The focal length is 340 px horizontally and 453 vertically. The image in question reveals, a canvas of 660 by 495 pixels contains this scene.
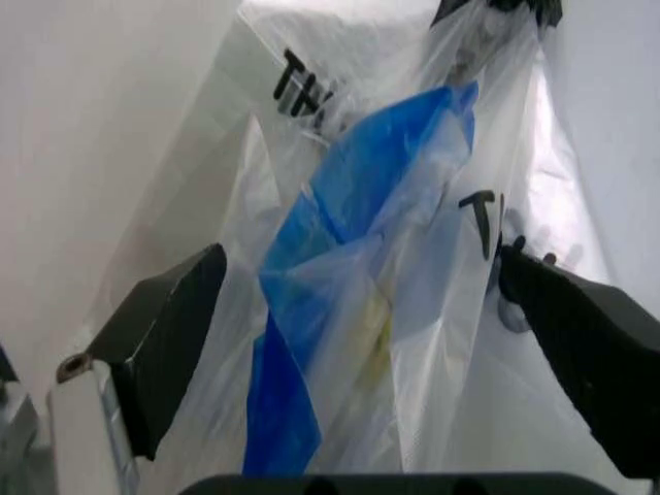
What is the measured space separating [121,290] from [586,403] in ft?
1.076

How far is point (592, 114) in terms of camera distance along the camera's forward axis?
0.249 m

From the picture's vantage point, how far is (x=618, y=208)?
0.785ft

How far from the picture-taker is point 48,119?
17.01 inches

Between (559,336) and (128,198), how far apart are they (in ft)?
1.356

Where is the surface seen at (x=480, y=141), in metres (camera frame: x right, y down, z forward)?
(0.107, -0.057, 0.235)

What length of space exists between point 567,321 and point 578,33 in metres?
0.249

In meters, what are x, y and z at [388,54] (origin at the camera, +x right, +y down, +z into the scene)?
(0.048, -0.115, 0.264)

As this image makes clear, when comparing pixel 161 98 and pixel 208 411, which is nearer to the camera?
pixel 208 411

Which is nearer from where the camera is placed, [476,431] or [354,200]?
[354,200]

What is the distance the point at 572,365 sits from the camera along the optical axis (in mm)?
91

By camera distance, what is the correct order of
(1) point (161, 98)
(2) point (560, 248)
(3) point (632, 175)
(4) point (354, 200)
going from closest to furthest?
(4) point (354, 200) < (2) point (560, 248) < (3) point (632, 175) < (1) point (161, 98)

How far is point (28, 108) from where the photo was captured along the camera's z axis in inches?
17.58

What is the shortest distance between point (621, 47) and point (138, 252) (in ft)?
1.324

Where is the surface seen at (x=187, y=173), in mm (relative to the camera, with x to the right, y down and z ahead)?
(-119, -48, 281)

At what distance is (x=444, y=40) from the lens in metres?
0.251

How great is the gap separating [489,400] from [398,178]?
11.3cm

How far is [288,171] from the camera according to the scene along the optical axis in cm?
27.4

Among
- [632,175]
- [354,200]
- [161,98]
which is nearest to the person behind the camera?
[354,200]

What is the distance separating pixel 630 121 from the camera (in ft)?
0.792

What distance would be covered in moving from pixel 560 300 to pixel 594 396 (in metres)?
0.021

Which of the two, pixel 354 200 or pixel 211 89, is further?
pixel 211 89

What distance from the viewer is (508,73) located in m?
0.235
